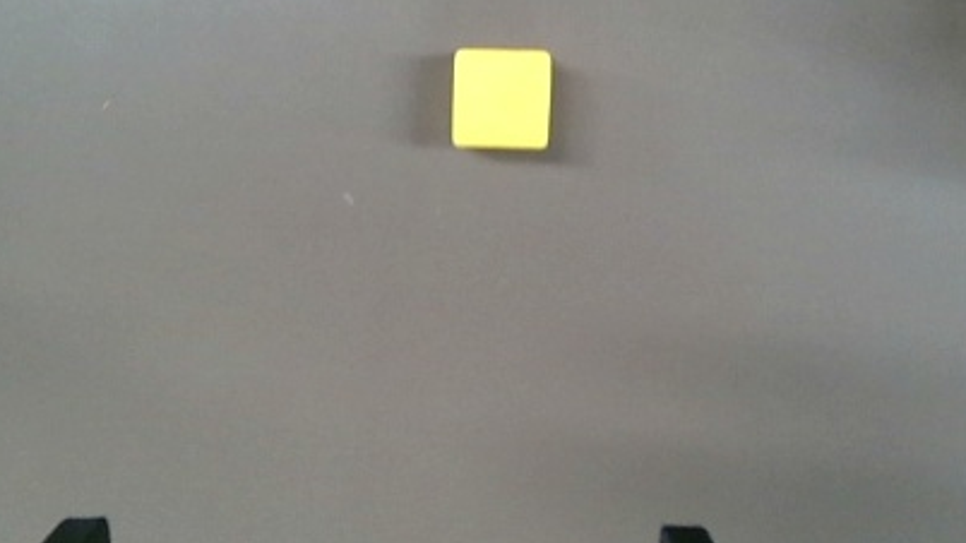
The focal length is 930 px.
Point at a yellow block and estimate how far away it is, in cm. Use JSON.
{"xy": [501, 85], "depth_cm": 47.7}
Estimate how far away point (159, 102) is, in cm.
53.5
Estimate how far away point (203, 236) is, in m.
0.54
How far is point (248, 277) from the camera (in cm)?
54.6
